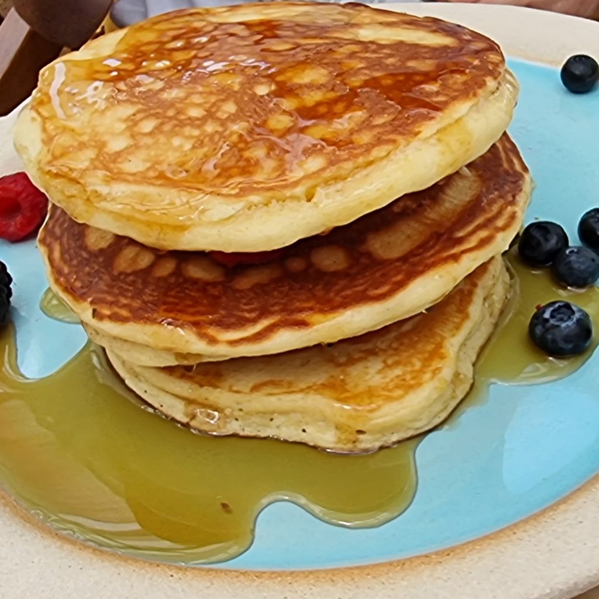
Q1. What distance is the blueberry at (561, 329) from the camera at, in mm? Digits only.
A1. 300

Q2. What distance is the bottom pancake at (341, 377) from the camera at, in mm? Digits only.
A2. 295

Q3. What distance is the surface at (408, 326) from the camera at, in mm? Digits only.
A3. 304

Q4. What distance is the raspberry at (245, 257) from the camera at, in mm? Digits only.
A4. 293

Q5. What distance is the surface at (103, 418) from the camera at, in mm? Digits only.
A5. 307

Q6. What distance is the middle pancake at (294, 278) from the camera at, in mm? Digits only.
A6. 289

